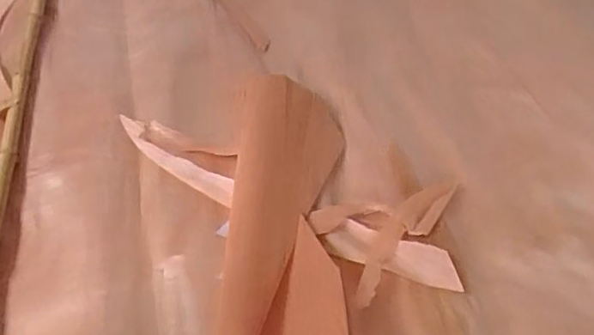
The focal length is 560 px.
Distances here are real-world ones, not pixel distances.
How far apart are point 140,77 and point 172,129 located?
0.406 ft

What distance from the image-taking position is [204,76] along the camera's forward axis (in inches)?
26.77

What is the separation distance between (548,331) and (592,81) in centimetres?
35.0

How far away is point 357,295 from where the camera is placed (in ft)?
1.52

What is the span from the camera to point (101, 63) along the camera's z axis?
715mm

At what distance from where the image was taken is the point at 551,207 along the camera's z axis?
556mm

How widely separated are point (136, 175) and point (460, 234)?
327 millimetres

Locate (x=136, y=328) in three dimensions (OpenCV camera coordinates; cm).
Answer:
(-13.3, 13.3, 46.4)

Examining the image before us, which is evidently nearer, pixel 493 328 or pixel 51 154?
pixel 493 328

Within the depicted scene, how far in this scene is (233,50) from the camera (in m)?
0.74

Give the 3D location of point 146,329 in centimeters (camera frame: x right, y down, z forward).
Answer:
(-12.4, 13.3, 46.3)

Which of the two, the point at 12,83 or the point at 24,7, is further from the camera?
the point at 24,7

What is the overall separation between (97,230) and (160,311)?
113 mm

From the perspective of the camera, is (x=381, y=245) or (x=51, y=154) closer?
(x=381, y=245)

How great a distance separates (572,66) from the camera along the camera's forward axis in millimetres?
676

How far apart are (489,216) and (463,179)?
0.05 m

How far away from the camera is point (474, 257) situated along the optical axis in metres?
0.50

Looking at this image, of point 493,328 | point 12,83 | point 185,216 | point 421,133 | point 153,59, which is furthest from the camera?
point 153,59

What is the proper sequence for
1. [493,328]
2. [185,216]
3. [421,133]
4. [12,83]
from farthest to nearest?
[12,83]
[421,133]
[185,216]
[493,328]

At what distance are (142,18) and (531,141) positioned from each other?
1.649 ft

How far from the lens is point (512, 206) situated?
54.8cm

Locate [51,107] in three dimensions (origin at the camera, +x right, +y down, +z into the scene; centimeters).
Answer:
(-28.8, -7.0, 66.2)

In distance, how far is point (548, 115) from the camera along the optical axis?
648 mm
